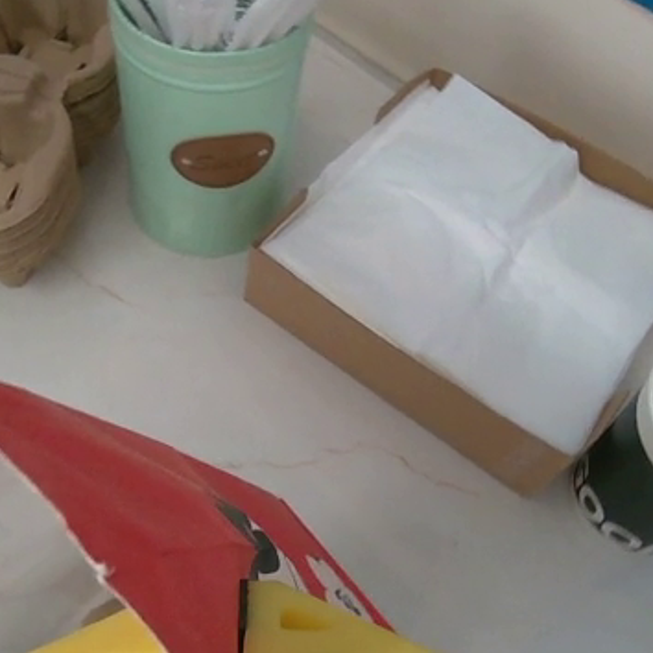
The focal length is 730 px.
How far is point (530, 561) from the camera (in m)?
0.387
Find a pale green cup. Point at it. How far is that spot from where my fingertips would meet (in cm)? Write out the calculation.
Where the fingertips would meet: pixel (239, 617), depth: about 9.4 cm
Pale green cup: pixel (205, 117), depth: about 37.6 cm
Forward = object depth - fingertip depth = 37.6 - 9.4 = 28.2 cm
Right of the fingertips: about -1.3 cm
Down from the fingertips: about -15.9 cm
Total distance = sqrt(forward^2 + right^2 + down^2) = sqrt(28.2^2 + (-1.3)^2 + (-15.9)^2) = 32.4 cm
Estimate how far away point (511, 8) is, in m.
0.484
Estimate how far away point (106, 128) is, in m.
0.471
